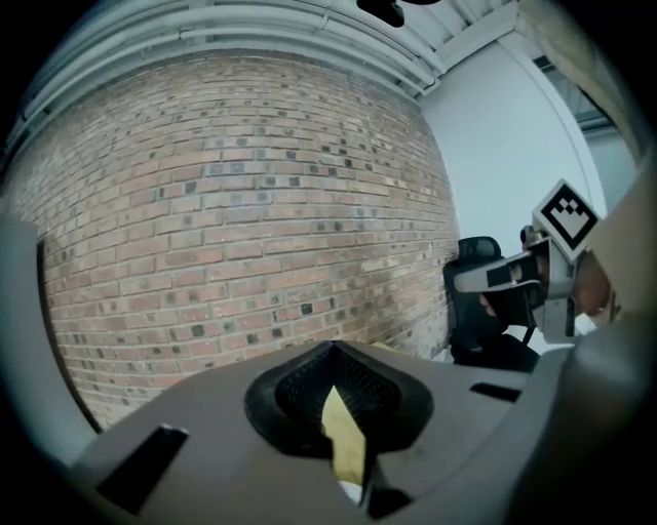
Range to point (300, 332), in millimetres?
530 millimetres
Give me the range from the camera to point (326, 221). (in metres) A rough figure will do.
0.58 metres
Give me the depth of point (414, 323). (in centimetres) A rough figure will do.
78 centimetres
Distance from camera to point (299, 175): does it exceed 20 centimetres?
yep
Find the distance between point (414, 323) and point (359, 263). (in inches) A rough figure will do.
20 inches
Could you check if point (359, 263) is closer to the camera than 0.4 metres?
nope
